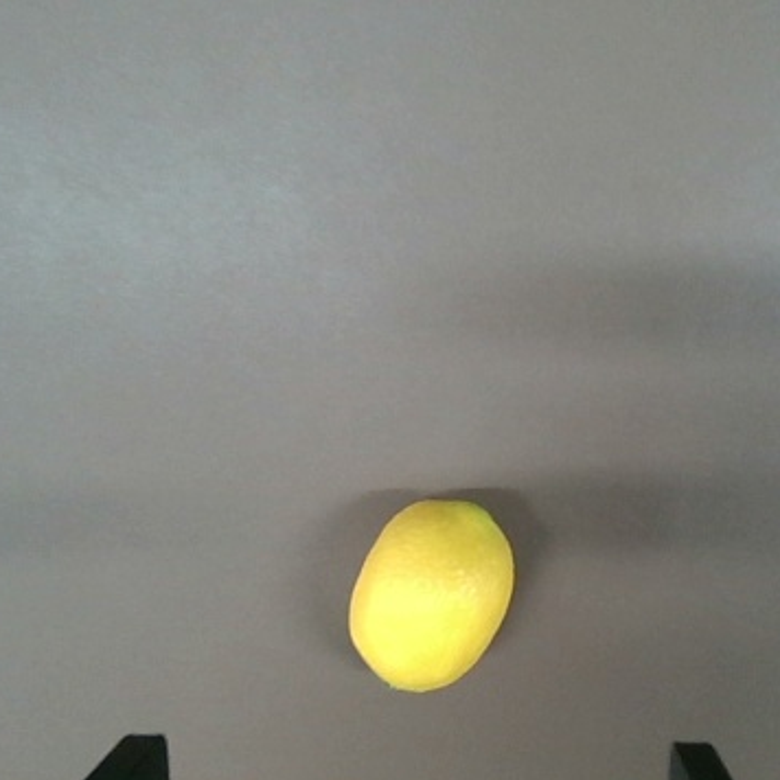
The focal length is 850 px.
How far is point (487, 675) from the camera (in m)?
0.398
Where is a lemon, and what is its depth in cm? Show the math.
Location: (430, 601)
Edges: (388, 681), (476, 505)
Size in pixels = sqrt((476 - 388)^2 + (681 - 505)^2) = 197 px
Real size: about 7.9 cm
Distance = focal length * real size / size in pixels = 850 * 7.9 / 197 = 34.1 cm
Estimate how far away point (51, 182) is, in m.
0.342
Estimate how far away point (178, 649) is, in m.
0.390
